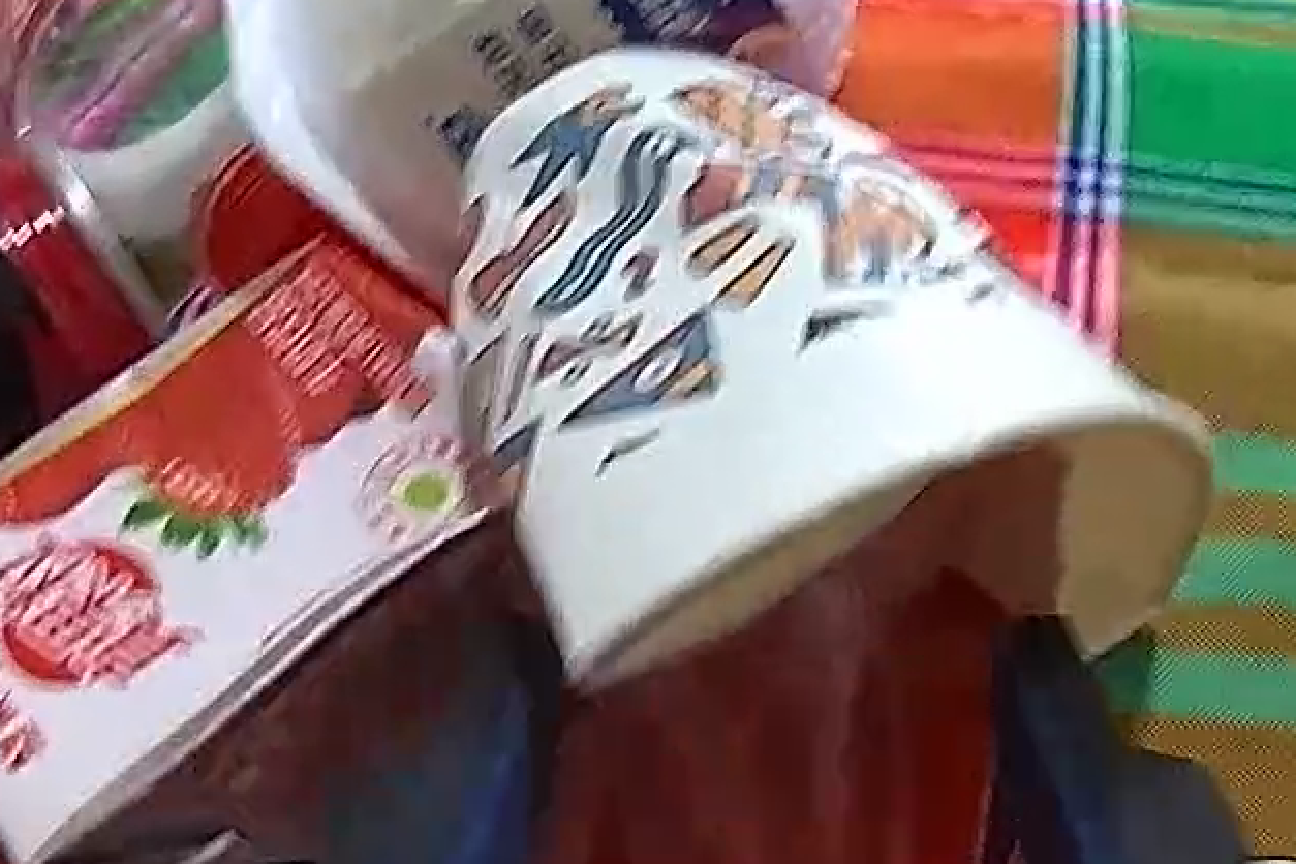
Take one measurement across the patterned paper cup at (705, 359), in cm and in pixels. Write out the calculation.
Physical size ≈ 6.0 cm
Edges: (461, 376), (1084, 335)
Size in pixels = √((1084 - 461)² + (376 - 335)²) = 624 px
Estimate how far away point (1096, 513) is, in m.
0.12
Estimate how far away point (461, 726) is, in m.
0.10
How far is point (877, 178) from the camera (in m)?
0.13
